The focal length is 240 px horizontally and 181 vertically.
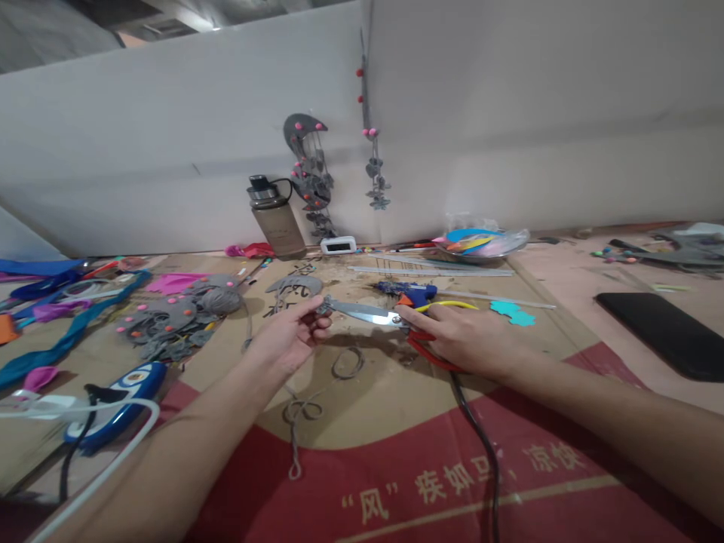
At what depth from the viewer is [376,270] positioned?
510 mm

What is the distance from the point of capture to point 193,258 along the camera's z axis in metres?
0.635

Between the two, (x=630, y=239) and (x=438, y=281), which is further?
(x=630, y=239)

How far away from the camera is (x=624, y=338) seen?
0.333 metres

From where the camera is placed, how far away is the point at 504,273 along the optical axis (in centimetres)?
46.1

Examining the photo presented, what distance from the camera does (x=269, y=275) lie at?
534 mm

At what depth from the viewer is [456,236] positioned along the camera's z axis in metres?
0.496

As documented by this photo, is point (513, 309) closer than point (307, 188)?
Yes

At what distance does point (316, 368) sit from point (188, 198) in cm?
67.5

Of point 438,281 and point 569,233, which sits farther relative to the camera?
point 569,233

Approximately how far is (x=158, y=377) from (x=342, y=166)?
0.555m

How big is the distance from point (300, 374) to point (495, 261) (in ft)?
1.458

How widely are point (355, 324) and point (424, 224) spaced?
345mm

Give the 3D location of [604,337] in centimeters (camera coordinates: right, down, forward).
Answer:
(32.2, 11.6, 33.6)

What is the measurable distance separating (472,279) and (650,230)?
49.1cm

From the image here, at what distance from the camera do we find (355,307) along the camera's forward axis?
1.002ft

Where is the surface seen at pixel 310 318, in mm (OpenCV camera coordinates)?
(-70, 84, 322)

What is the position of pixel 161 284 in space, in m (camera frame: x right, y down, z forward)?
(-0.460, 0.039, 0.524)

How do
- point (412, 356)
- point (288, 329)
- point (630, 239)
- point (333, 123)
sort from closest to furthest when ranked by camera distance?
point (288, 329)
point (412, 356)
point (333, 123)
point (630, 239)

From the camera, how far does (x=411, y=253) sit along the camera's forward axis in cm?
56.0

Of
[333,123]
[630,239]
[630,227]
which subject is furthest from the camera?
[630,227]

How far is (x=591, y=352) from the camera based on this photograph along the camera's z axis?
0.316 m

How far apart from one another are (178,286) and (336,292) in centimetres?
36.1
